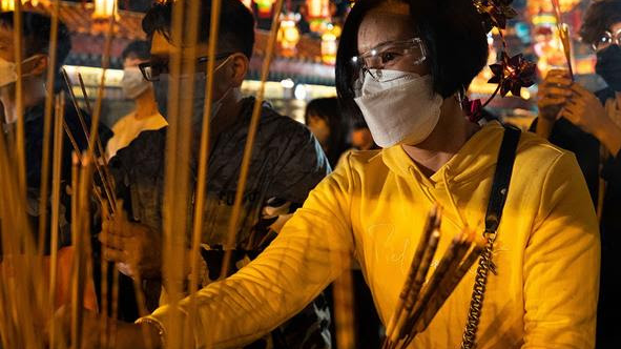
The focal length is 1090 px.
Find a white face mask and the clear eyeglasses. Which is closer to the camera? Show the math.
White face mask: at (398, 106), depth ~ 137.8 cm
Clear eyeglasses: at (164, 65), depth ~ 178.6 cm
Depths: 137.8 < 178.6
Closer to the camera: white face mask
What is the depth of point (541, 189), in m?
1.30
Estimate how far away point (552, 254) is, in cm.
126.9
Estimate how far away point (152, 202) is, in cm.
186.4
